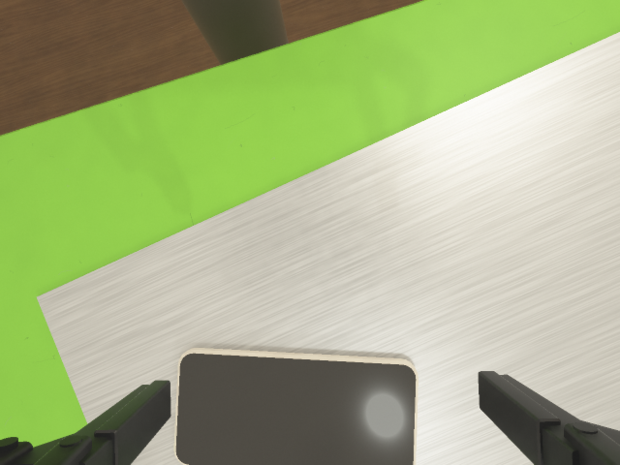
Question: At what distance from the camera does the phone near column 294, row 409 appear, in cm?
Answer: Around 25.4 cm.

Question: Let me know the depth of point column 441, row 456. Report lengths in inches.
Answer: Approximately 10.1 in.

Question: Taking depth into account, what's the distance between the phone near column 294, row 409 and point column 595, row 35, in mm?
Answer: My estimate is 315 mm.

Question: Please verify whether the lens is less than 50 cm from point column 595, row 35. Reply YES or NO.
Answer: YES

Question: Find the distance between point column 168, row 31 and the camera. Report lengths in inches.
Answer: 39.1 in, roughly.

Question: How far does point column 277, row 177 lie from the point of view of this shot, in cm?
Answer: 27.0 cm.

